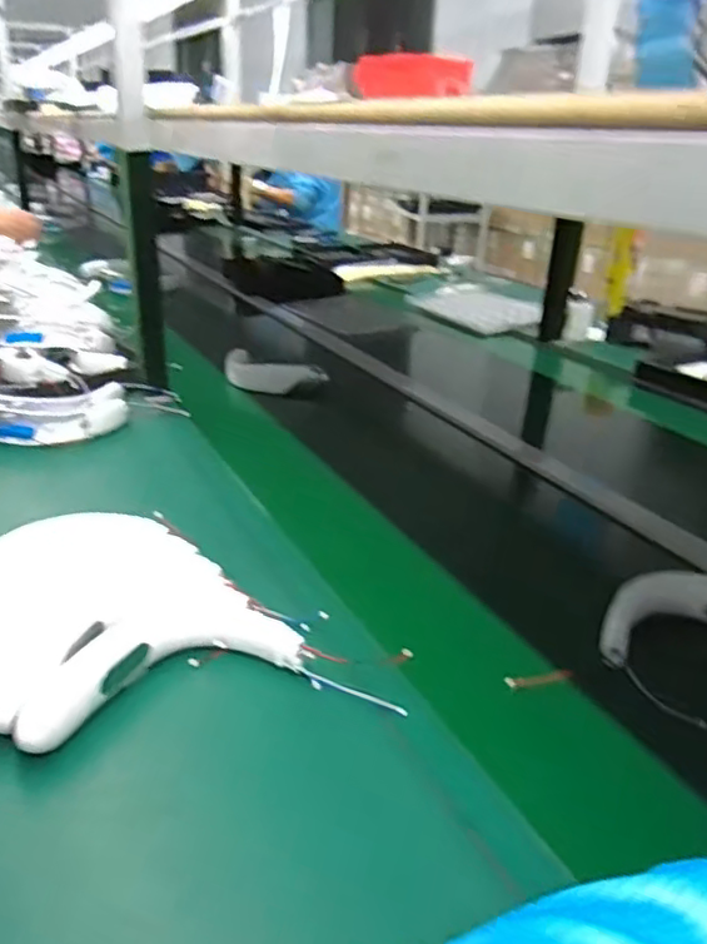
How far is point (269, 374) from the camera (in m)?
1.357
